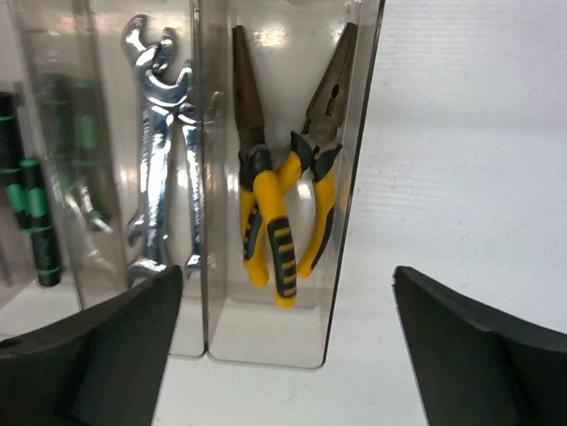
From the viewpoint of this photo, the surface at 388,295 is 0.288 m away.
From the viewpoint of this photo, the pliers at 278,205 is 0.219 m away.
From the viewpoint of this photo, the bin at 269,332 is 0.303 m away.
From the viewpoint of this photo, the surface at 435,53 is 0.216 m away.
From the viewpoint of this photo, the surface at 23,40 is 0.227 m away.
